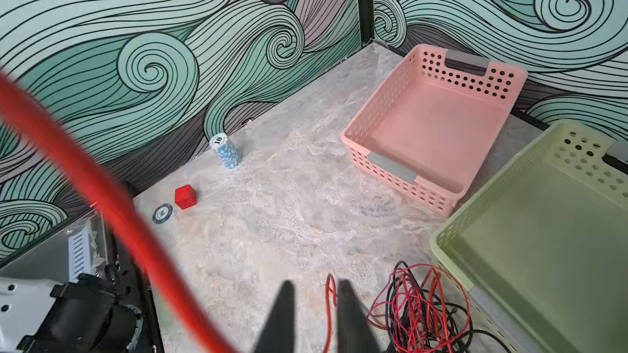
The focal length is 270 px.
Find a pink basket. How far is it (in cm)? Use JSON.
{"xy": [418, 138], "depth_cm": 53.9}
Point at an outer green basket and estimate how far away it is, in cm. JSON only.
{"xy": [567, 246], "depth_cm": 37.7}
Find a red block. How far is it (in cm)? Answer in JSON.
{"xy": [183, 194], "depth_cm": 53.9}
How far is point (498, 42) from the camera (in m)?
0.53
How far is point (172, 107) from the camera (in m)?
0.61
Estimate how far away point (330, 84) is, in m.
0.70
